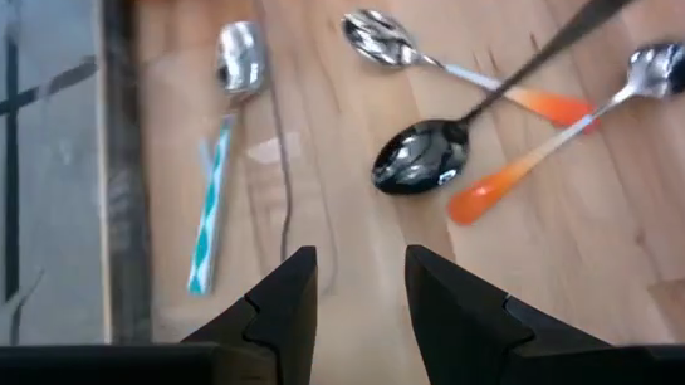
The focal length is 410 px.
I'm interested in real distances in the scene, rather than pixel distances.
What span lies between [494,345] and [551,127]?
22.1 centimetres

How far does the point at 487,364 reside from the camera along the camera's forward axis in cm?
6.5

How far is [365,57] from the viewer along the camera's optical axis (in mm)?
295

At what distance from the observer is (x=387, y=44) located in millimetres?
274

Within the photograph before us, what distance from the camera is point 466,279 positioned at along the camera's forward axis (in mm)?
85

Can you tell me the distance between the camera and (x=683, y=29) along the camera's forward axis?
240 millimetres

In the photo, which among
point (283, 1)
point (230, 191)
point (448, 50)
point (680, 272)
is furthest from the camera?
point (283, 1)

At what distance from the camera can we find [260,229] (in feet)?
0.948

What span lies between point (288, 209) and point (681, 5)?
0.267 meters

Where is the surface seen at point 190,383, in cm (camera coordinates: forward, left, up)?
(3.5, 1.3, -1.7)

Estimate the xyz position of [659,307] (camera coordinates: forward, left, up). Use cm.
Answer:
(21.6, -16.3, -5.9)

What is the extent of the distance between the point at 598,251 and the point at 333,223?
0.508 feet

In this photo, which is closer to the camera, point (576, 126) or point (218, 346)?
point (218, 346)

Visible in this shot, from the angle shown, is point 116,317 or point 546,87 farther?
point 116,317

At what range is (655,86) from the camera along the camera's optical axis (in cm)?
22.8

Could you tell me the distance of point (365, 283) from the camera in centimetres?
26.1

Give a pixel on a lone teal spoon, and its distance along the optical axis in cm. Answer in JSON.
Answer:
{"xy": [224, 140], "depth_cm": 30.5}

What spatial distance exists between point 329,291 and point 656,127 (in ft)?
0.696
